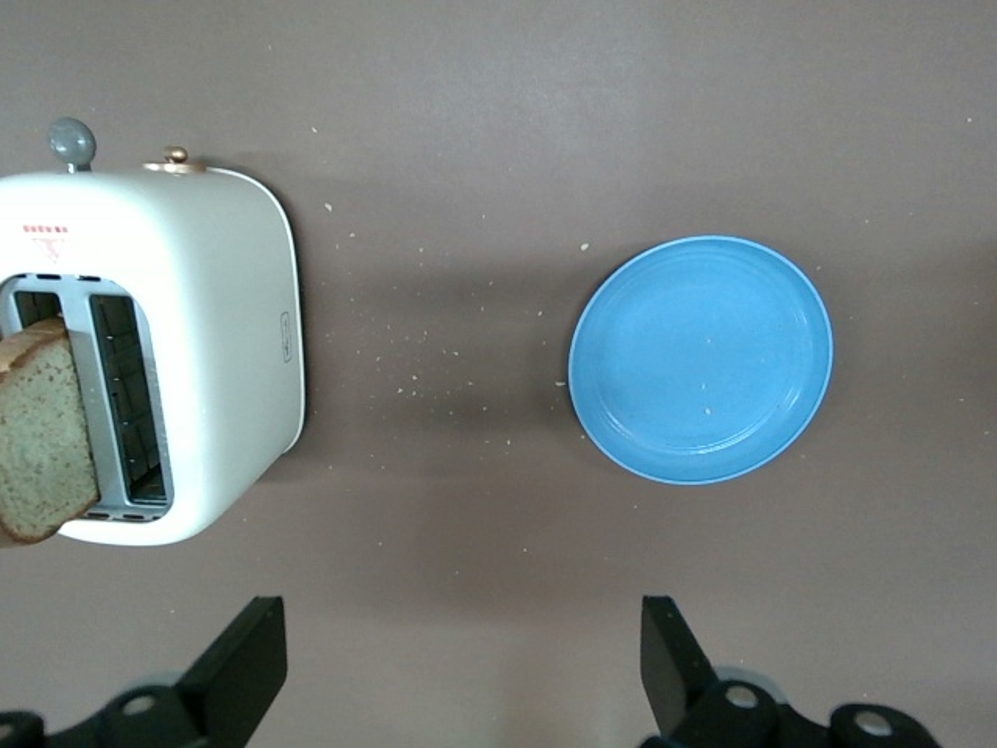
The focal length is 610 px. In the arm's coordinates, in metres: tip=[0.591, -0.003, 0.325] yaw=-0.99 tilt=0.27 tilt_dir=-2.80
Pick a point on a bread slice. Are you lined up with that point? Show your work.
Bread slice: pixel (47, 463)
Where the gripper would land: (517, 312)
Error right in the image ≈ -0.244 m
Error up in the image ≈ -0.035 m
Image right, in the arm's axes = (cos(yaw), sin(yaw)) = (cos(-0.99), sin(-0.99)) = (0.549, -0.836)
Image up, in the arm's axes = (-sin(yaw), cos(yaw)) = (0.836, 0.549)
Move = error right × image right + error up × image up = -0.244 × (0.549, -0.836) + (-0.035) × (0.836, 0.549) = (-0.163, 0.185) m
Target = tip + move = (0.591, -0.003) + (-0.163, 0.185) = (0.428, 0.182) m
Distance to move = √((-0.163)² + 0.185²) = 0.247 m
Lined up (within 0.02 m)? 0.247 ≥ 0.02, so no
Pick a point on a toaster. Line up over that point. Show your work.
Toaster: pixel (161, 261)
Where the gripper would land: (517, 312)
Error right in the image ≈ -0.178 m
Error up in the image ≈ 0.068 m
Image right, in the arm's axes = (cos(yaw), sin(yaw)) = (cos(-0.99), sin(-0.99)) = (0.549, -0.836)
Image up, in the arm's axes = (-sin(yaw), cos(yaw)) = (0.836, 0.549)
Move = error right × image right + error up × image up = -0.178 × (0.549, -0.836) + 0.068 × (0.836, 0.549) = (-0.041, 0.186) m
Target = tip + move = (0.591, -0.003) + (-0.041, 0.186) = (0.550, 0.183) m
Distance to move = √((-0.041)² + 0.186²) = 0.190 m
Lined up to begin with (within 0.02 m)? 0.190 ≥ 0.02, so no
